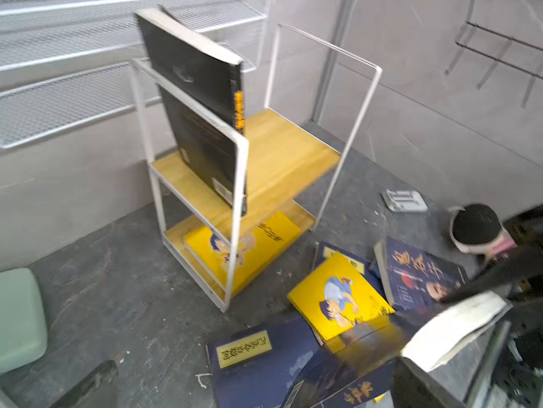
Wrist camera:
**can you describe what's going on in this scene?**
a small rack with a white frame and wooden shelves stands on a grey floor, with some books on it. more books are scattered on the floor nearby, and there are wire mesh shelves against the wall.

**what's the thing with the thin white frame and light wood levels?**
it's a small two-level shelf rack.

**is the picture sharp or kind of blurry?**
it's kind of blurry, with soft edges on most things.

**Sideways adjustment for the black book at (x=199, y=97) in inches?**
left by 2

